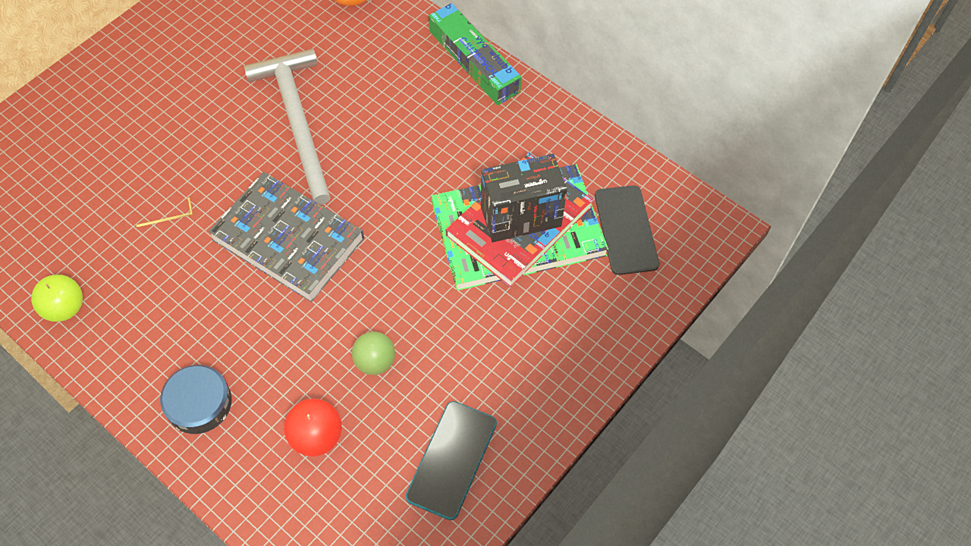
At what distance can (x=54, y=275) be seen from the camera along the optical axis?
1.341 m

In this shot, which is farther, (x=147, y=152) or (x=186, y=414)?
(x=147, y=152)

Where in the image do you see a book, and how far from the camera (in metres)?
[287, 236], 1.403 metres

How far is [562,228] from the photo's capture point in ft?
4.590

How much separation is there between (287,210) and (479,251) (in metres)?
0.282

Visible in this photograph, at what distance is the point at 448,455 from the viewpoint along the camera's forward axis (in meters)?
1.272

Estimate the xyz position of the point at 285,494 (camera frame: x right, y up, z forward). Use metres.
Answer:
(-0.250, -0.276, 1.254)

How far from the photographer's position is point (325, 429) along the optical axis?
123.2cm

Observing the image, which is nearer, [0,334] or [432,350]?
[432,350]

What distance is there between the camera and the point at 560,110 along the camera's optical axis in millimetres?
1544

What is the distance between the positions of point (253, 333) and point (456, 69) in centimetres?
53.1

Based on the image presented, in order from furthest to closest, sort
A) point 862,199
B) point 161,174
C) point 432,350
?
1. point 161,174
2. point 432,350
3. point 862,199

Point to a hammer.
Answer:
(295, 112)

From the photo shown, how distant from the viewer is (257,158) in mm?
1495

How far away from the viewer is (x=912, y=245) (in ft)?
7.949

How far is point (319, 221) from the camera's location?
1415 millimetres

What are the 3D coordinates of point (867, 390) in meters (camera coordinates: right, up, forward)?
(0.853, -0.262, 2.243)

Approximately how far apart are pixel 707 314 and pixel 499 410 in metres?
0.948

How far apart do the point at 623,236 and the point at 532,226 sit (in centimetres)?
14.1
